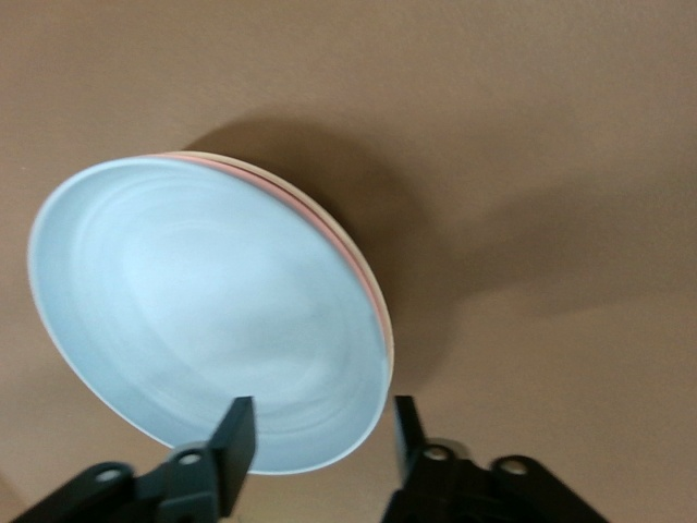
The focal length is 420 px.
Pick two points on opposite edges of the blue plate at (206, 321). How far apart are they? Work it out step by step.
Physical span ≈ 18.8 cm
Edges: (28, 248), (393, 363)
Span in pixels = √((393 - 28)² + (363 - 248)²) = 383 px
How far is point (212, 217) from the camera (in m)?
0.21
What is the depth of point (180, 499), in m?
0.09
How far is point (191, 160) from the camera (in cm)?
18.5
